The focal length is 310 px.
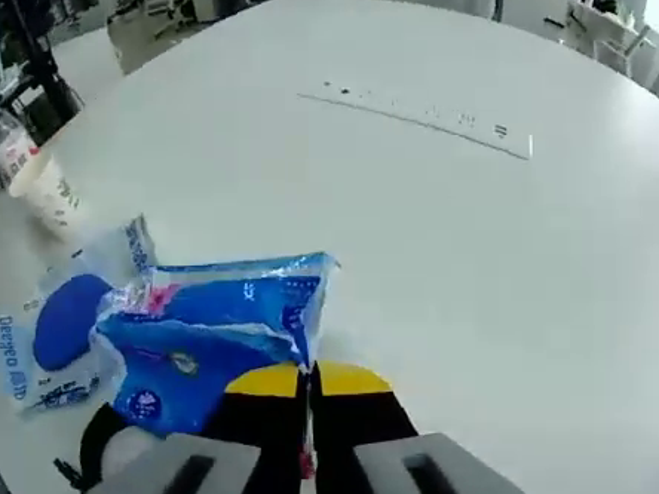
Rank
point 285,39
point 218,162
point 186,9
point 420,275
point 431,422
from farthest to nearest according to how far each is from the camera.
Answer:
1. point 186,9
2. point 285,39
3. point 218,162
4. point 420,275
5. point 431,422

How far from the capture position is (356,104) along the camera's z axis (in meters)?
0.337

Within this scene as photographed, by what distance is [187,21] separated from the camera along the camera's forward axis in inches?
128.78

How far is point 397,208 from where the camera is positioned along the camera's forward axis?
24.8cm

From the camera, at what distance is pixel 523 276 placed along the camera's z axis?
20.6cm

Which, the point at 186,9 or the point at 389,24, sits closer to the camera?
the point at 389,24

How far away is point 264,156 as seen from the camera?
0.295 m

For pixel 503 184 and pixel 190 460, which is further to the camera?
pixel 503 184

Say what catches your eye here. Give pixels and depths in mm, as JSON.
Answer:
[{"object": "blue wipes pouch", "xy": [211, 341], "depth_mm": 138}, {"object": "worktop", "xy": [478, 275], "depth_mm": 211}, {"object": "paper cup", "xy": [48, 192], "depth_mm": 220}, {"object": "mask packet", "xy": [55, 327], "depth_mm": 185}]

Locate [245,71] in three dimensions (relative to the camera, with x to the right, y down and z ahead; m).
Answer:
(-0.125, -0.269, 0.416)

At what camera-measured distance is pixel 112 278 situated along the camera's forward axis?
0.212 metres

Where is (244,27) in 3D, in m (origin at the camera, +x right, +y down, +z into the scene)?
(-0.188, -0.509, 0.579)

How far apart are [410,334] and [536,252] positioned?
12.9 cm

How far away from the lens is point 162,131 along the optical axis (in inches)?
13.49

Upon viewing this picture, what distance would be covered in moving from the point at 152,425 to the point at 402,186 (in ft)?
0.842

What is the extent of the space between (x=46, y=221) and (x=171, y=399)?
0.253 metres

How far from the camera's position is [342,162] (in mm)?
282

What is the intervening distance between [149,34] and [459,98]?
5062mm
